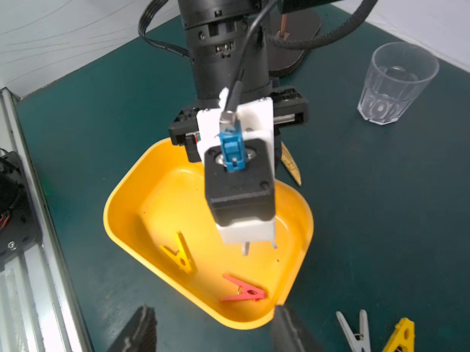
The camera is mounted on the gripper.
Operator: Is the red clothespin at <252, 293> positioned on the right of my jaws?
Robot: yes
Operator: Which direction on screen, down or up, brings the yellow clothespin at <403, 336> to the shallow yellow plastic storage box at <155, 205>?
Robot: up
Operator: is the robot's hand on the left or right of the grey clothespin at <359, 342> in this shot?
Robot: left
Operator: In terms of the image's left and right, which way does the shallow yellow plastic storage box at <155, 205> go to reach the grey clothespin at <359, 342>?
Robot: right
Operator: If the robot picked up the yellow clothespin at <403, 336>, which horizontal direction would it need to carry it to reach the shallow yellow plastic storage box at <155, 205>?
Robot: left
Operator: Would the fingertips stop short of the shallow yellow plastic storage box at <155, 205> with the gripper advancing 590 millimeters?
Robot: no
Operator: Does the grey clothespin at <359, 342> need to move down or up in the image so that it reaches the shallow yellow plastic storage box at <155, 205>?
Robot: up
Operator: To get the shallow yellow plastic storage box at <155, 205> to the red clothespin at <252, 293>, which way does it have to go in the frame: down or up?
Robot: down
